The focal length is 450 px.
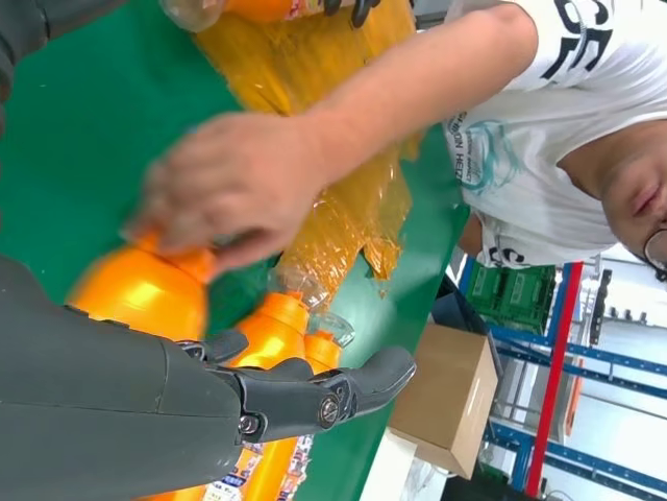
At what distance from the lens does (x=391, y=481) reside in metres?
0.773

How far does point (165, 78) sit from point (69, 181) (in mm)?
107

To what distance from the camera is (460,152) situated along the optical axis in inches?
31.97

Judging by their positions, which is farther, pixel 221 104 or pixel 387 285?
pixel 387 285

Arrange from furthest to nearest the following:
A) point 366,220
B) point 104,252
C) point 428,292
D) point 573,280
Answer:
point 573,280 > point 428,292 > point 366,220 > point 104,252

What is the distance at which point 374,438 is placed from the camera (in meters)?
0.726

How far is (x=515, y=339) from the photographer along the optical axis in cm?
249.5

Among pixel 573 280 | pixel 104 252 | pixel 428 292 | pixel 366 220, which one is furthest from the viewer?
pixel 573 280

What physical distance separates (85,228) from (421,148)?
54.1 centimetres

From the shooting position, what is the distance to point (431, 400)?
30.42 inches

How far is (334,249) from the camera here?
536mm

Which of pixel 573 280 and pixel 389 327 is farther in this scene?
pixel 573 280

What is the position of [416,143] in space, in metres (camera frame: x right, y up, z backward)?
(0.125, 0.163, -0.697)

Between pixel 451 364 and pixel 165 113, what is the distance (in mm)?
643

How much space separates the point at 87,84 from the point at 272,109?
179mm

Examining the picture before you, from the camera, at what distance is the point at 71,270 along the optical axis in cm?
28.9

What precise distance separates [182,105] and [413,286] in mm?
519

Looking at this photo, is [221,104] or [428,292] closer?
[221,104]

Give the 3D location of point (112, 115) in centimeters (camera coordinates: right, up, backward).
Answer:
(-15.3, 9.3, -30.0)

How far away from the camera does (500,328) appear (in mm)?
2565

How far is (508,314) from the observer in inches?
98.03

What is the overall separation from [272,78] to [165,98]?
0.404ft

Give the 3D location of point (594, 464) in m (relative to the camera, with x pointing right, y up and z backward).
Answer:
(1.183, -0.975, -2.093)
